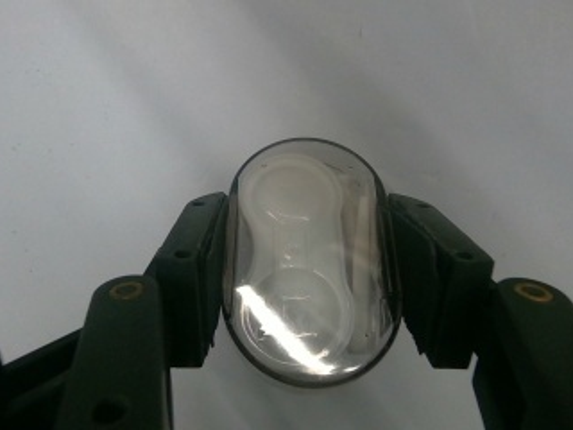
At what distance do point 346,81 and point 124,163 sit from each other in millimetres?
83

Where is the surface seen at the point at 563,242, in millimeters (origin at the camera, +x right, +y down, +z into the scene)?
(92, 9, 132)

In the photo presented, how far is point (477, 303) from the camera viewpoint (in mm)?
71

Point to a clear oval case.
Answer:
(308,260)

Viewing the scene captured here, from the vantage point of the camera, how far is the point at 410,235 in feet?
0.269

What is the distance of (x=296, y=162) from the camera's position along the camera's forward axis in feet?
0.280

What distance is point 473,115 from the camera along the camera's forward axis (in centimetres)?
13.7

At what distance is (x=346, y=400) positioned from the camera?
0.414 ft

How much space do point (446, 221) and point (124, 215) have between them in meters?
0.102

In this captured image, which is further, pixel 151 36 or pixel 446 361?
pixel 151 36

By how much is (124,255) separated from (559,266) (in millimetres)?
146

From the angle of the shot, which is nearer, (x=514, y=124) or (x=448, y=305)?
(x=448, y=305)

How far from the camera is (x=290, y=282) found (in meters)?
0.075

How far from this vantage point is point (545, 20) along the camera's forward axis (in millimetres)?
141

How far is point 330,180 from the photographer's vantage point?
8.3 cm

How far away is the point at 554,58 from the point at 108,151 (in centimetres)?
16.1

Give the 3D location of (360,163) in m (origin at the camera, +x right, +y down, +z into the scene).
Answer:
(0.016, -0.011, 0.087)
